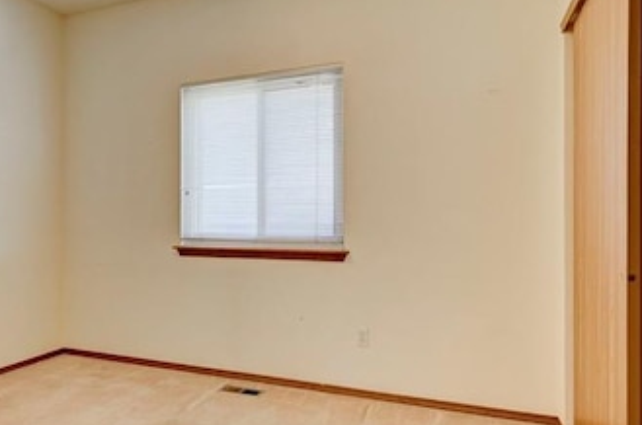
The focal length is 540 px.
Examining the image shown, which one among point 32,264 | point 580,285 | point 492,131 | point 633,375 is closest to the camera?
point 633,375

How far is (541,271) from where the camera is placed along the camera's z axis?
2943 millimetres

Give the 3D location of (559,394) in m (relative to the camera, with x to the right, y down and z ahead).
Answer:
(1.11, 0.88, 2.85)

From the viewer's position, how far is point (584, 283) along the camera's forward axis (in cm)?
243

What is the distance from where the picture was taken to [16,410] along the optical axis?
264cm

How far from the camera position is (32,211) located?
139 inches

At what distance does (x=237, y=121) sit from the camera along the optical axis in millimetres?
3475

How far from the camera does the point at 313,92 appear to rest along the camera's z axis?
330cm

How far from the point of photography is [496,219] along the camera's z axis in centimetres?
299

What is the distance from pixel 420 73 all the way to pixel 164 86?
1696 mm

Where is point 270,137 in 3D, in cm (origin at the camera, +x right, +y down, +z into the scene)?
(-35, -48, 340)

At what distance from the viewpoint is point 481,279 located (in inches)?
119

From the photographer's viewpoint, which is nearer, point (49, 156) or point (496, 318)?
point (496, 318)

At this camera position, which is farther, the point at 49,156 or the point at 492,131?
the point at 49,156

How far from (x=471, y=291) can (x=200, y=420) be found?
5.16ft

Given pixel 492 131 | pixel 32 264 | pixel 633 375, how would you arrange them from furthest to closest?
pixel 32 264
pixel 492 131
pixel 633 375

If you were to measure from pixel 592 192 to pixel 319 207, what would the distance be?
4.80 ft

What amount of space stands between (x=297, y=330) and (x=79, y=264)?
5.80 feet

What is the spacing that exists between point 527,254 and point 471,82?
93cm

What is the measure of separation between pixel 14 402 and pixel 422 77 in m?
2.90

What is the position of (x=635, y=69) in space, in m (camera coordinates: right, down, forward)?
(0.92, -0.43, 1.81)

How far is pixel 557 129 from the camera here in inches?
114

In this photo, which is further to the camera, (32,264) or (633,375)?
(32,264)
